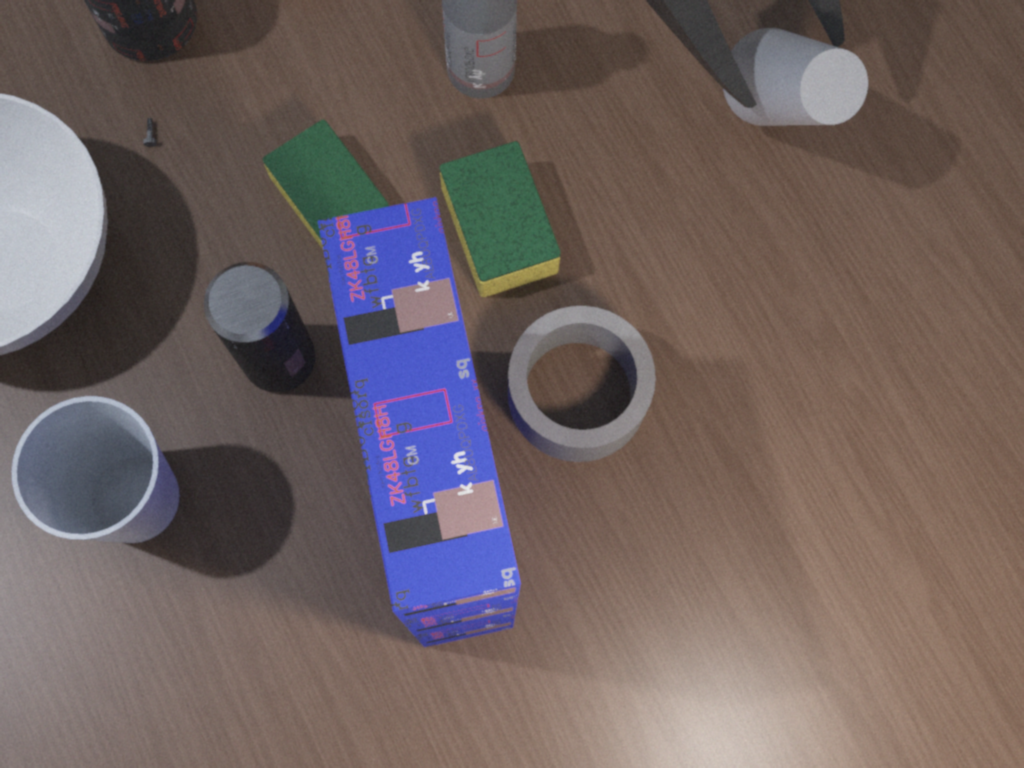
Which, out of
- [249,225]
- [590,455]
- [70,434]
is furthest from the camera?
[249,225]

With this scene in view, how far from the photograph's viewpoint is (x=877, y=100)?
99.8 cm

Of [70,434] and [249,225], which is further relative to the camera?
[249,225]

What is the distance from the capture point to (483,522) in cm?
62.7

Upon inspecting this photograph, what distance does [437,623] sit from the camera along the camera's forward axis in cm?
73.1

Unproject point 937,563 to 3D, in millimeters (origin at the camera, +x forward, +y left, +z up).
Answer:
(907, -297, -125)

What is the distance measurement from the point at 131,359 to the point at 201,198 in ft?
0.434

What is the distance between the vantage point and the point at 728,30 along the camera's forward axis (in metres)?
1.012

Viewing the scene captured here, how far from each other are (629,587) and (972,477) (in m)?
0.258

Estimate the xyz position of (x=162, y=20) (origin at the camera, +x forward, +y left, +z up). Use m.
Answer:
(0.953, 0.256, 0.266)

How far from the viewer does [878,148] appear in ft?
3.242

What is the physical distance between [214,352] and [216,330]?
0.136 metres

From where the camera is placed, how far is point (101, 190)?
0.884 m

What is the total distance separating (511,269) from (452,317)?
26.9 cm

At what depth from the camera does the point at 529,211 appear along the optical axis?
92.9 cm

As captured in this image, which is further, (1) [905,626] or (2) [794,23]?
(2) [794,23]

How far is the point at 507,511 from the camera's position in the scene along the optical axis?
0.913 metres
